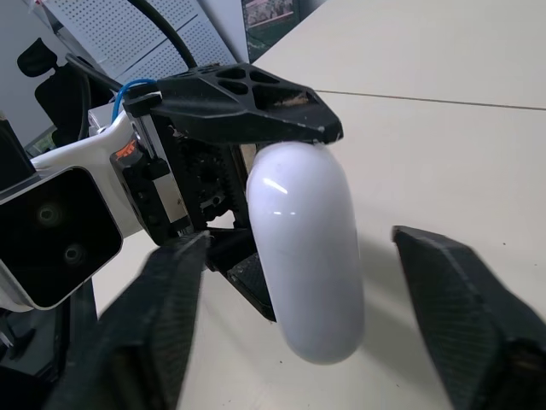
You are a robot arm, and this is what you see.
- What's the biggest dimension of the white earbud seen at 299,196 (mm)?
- Around 54mm.
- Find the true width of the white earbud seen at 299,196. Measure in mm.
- Around 23mm.
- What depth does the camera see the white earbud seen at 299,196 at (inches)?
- Around 2.8in.
